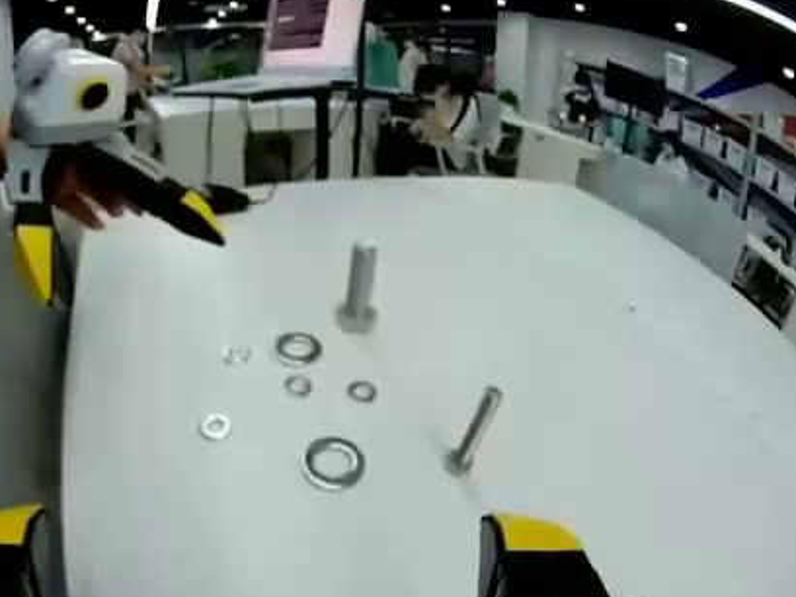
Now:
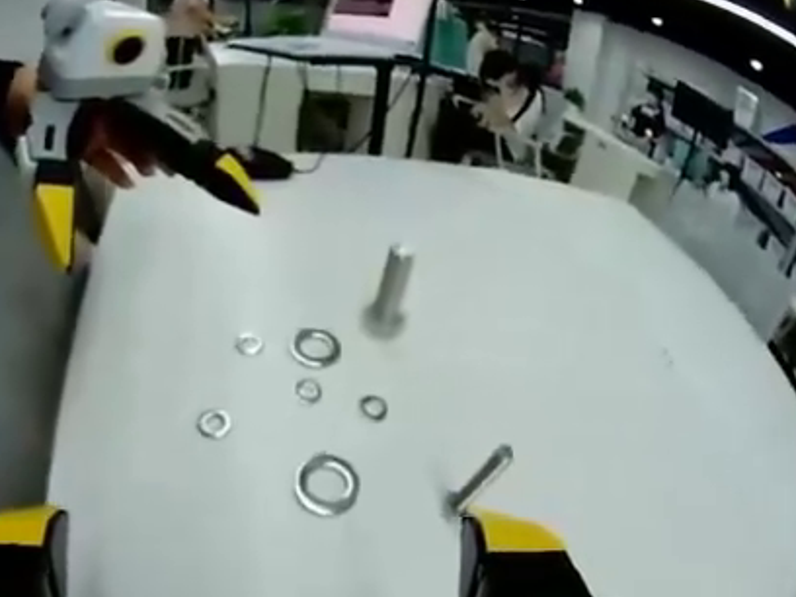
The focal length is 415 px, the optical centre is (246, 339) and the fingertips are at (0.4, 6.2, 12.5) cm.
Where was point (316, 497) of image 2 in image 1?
[324, 475]
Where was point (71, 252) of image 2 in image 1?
[51, 288]
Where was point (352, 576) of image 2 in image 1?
[368, 542]
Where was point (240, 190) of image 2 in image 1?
[205, 222]
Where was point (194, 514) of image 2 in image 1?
[208, 509]
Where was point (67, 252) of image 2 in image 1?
[48, 288]
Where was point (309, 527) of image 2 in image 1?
[321, 501]
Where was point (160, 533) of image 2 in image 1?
[178, 532]
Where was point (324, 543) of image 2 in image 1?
[338, 514]
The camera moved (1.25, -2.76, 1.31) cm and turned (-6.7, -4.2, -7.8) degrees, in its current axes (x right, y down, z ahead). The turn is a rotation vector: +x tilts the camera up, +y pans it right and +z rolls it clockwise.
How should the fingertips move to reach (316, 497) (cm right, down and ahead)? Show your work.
In image 1: (324, 475)
Lens distortion: small
Corrected for the turn = (324, 475) rotated by (6.7, 4.2, 7.8) degrees = (337, 436)
Disparity in y = 436 − 497 = -61 px
Pixels from centre = 436 − 339 = 97 px
Depth = (focal length × move down − pixels from centre × move ahead) ÷ disparity = (415 × (-2.76) − 97 × 1.31) ÷ (-61) = (-1145.4 − 127.07) ÷ (-61) = -1272.47 ÷ (-61) = 20.9 cm
Right of the camera ≈ 3.8 cm
Down from the camera ≈ 8.5 cm
Offset = (right, down, depth) − fingertips = (3.8, 8.5, 20.9) − (0.4, 6.2, 12.5) = (3.4, 2.3, 8.4) cm
Between the fingers? no
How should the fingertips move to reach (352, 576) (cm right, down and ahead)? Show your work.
In image 1: (368, 542)
Lens distortion: too large to triangulate
Estimated depth ≈ 17.1 cm
Right of the camera ≈ 5.1 cm
Down from the camera ≈ 11.4 cm
Offset = (right, down, depth) − fingertips = (5.1, 11.4, 17.1) − (0.4, 6.2, 12.5) = (4.7, 5.2, 4.6) cm
Between the fingers? no
